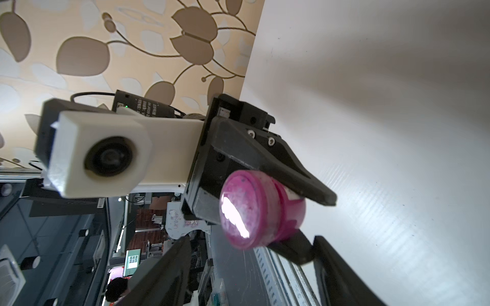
Tell me the width of the paint jar in the real world.
(A) 45 millimeters
(B) 22 millimeters
A

Tell me the distance between the camera and the paint jar.
(A) 48 millimeters
(B) 75 millimeters
(C) 118 millimeters
B

